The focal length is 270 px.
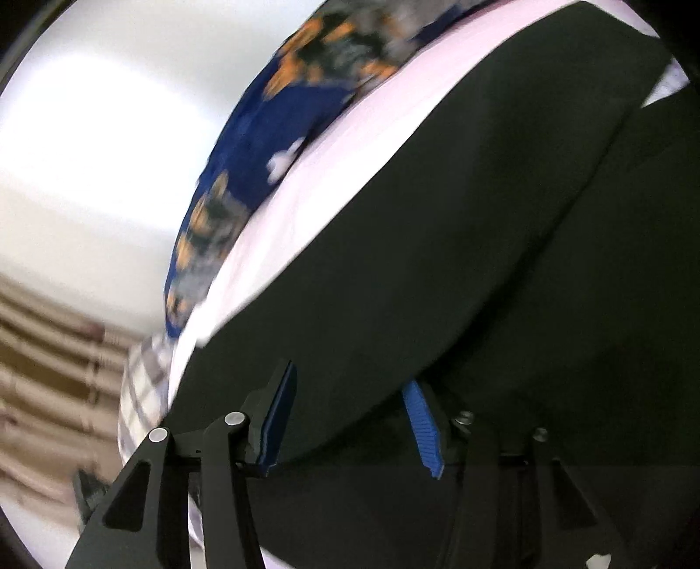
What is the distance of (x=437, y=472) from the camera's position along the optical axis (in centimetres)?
6.0

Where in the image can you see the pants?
[460,263]

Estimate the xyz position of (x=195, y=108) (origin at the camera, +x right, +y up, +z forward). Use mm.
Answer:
(-278, 341, 340)

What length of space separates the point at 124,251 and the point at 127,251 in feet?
0.035

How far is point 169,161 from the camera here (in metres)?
0.415

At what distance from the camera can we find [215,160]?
34.7 centimetres

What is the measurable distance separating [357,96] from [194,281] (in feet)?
1.482

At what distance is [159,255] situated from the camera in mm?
620

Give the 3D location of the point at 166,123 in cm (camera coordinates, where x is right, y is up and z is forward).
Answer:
(-34.8, 32.9, 34.5)

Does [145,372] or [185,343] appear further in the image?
[145,372]

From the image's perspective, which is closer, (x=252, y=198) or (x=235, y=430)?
(x=235, y=430)

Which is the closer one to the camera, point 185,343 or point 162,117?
point 162,117

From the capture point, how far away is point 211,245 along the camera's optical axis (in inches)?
16.83

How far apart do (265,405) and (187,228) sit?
0.464 m

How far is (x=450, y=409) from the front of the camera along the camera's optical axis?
0.079 metres

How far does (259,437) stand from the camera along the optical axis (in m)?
0.067

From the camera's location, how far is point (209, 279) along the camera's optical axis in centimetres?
48.6

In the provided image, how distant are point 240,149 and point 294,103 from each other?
104 mm
